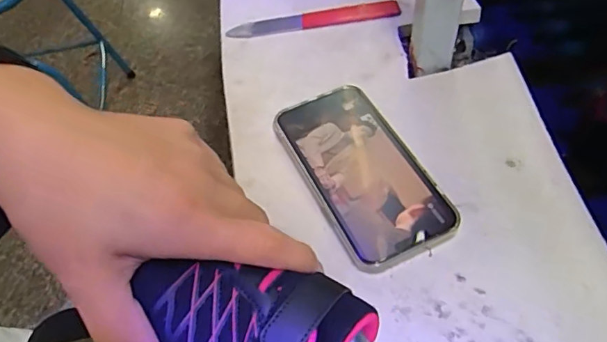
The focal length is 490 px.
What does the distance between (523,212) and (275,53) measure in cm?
26.3

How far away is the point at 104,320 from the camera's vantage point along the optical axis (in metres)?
0.218

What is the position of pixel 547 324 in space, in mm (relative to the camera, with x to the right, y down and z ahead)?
(153, 96, 300)

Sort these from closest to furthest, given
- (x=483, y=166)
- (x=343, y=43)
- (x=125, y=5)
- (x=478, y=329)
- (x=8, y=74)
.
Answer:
(x=8, y=74), (x=478, y=329), (x=483, y=166), (x=343, y=43), (x=125, y=5)

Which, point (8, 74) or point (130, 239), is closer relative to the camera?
point (130, 239)

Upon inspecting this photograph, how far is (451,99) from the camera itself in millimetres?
419

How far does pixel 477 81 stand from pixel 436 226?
0.510 ft

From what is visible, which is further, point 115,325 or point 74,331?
point 74,331

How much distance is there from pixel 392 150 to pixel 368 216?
0.065m

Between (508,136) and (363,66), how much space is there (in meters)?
0.139

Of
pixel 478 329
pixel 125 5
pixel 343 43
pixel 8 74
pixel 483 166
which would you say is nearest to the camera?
pixel 8 74

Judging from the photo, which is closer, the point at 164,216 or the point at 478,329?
the point at 164,216

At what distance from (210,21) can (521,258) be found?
1685 mm

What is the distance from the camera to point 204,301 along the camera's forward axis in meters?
0.239

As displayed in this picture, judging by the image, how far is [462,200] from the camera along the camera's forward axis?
361 mm

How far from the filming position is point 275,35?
49.3 cm

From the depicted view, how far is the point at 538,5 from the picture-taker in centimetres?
60.1

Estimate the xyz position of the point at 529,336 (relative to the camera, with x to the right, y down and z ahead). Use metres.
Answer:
(0.140, 0.102, 0.297)

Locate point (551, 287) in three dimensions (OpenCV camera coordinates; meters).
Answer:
(0.162, 0.076, 0.316)

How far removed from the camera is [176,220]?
23.1cm

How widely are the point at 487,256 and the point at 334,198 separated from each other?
0.114m

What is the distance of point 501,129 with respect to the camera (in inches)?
15.60

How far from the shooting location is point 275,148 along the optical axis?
40.7 cm
